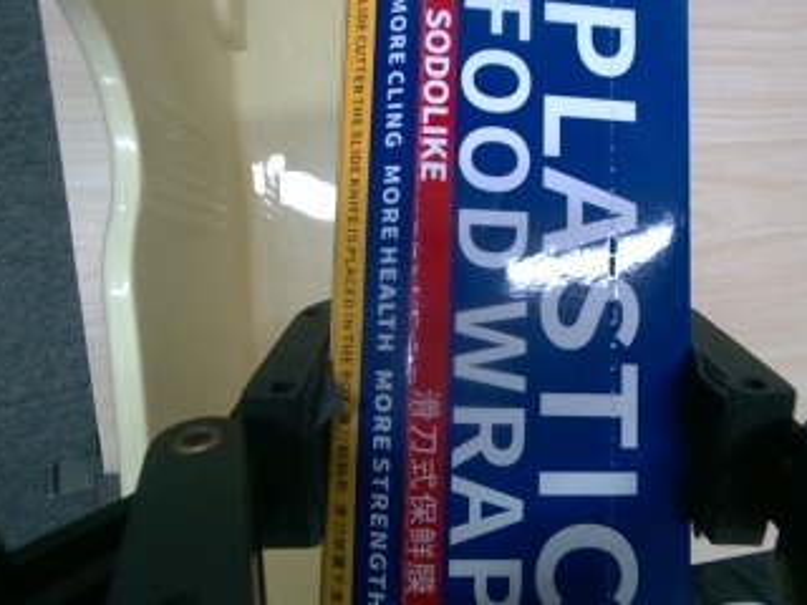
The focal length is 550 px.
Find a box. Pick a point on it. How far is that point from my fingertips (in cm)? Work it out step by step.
Where the fingertips would meet: pixel (488, 334), depth: about 11.2 cm
Box: pixel (510, 334), depth: about 8.2 cm
Ahead = object depth - fingertip depth = 8.2 - 11.2 = -3.0 cm
Right of the fingertips: about 0.0 cm
Down from the fingertips: about -0.2 cm
Total distance = sqrt(ahead^2 + right^2 + down^2) = sqrt((-3.0)^2 + 0.0^2 + (-0.2)^2) = 3.0 cm
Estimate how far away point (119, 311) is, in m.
0.175
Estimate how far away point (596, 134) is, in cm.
8.6
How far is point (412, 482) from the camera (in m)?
0.080
